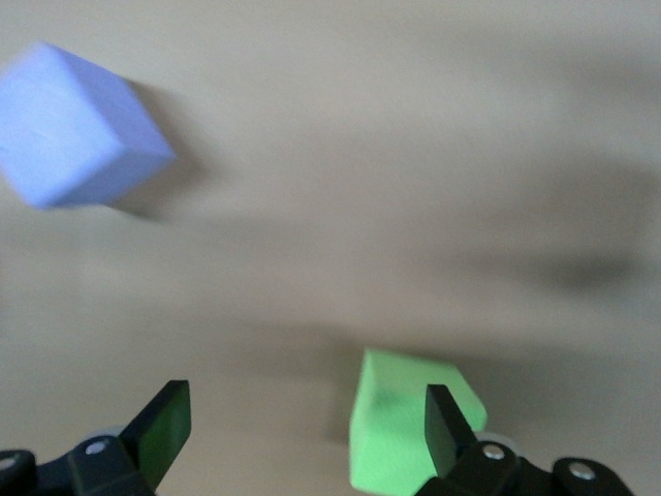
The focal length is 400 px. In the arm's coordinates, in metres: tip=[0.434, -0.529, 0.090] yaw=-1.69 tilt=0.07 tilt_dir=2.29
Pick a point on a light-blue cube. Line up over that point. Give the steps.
Light-blue cube: pixel (81, 142)
Going straight down, the gripper lands at: (325, 326)
Error right in the picture ~ -0.111 m
Error up in the picture ~ 0.113 m
Picture right, in the arm's axes = (cos(yaw), sin(yaw)) = (cos(-1.69), sin(-1.69)) = (-0.119, -0.993)
Picture up, in the arm's axes = (-sin(yaw), cos(yaw)) = (0.993, -0.119)
Move = error right * picture right + error up * picture up = -0.111 * (-0.119, -0.993) + 0.113 * (0.993, -0.119) = (0.125, 0.097) m
Goal = tip + move = (0.434, -0.529) + (0.125, 0.097) = (0.559, -0.432) m
Distance to move = sqrt(0.125**2 + 0.097**2) = 0.158 m
Lined up before the move (within 0.02 m)? 0.158 >= 0.02, so no
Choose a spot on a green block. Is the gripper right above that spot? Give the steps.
Green block: pixel (390, 464)
Going straight down, the gripper lands at: (325, 326)
Error right in the picture ~ 0.038 m
Error up in the picture ~ -0.058 m
Picture right, in the arm's axes = (cos(yaw), sin(yaw)) = (cos(-1.69), sin(-1.69)) = (-0.119, -0.993)
Picture up, in the arm's axes = (-sin(yaw), cos(yaw)) = (0.993, -0.119)
Move = error right * picture right + error up * picture up = 0.038 * (-0.119, -0.993) + (-0.058) * (0.993, -0.119) = (-0.062, -0.031) m
Goal = tip + move = (0.434, -0.529) + (-0.062, -0.031) = (0.372, -0.560) m
Distance to move = sqrt((-0.062)**2 + (-0.031)**2) = 0.069 m
Lined up (within 0.02 m)? 0.069 >= 0.02, so no
